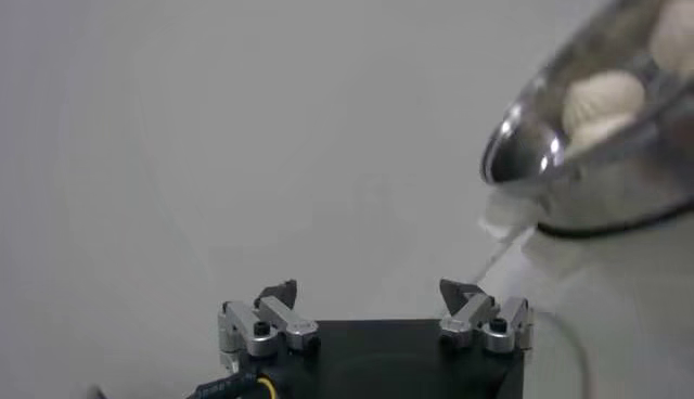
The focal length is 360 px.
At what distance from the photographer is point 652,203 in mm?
228

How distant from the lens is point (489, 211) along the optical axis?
13.69 inches

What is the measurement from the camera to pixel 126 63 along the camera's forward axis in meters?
0.661

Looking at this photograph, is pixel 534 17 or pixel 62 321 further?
pixel 62 321

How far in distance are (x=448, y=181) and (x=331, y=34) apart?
0.346 metres

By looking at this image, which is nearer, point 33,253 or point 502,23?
point 502,23

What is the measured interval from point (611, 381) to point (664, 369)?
0.047 meters

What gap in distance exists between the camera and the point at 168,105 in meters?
0.669

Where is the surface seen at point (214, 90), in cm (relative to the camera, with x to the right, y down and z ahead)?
(-25.5, -21.0, 66.4)

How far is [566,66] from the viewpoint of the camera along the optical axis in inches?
16.71

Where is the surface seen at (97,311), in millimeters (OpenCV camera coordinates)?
(-530, 227, 738)

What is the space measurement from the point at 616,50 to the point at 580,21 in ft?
0.949

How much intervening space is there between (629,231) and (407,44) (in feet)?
1.658

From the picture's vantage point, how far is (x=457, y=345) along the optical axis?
0.154 meters

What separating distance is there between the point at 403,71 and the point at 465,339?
580 mm

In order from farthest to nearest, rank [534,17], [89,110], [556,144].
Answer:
[89,110]
[534,17]
[556,144]

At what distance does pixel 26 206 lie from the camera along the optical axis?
70.8cm

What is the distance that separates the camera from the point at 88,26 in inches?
25.71

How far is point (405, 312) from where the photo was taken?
717 millimetres

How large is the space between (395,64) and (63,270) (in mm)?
783

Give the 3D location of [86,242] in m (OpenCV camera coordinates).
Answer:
(-0.537, 0.080, 0.717)

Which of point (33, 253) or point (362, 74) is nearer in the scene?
point (362, 74)

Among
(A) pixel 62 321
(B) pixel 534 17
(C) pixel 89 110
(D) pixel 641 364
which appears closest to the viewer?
(D) pixel 641 364
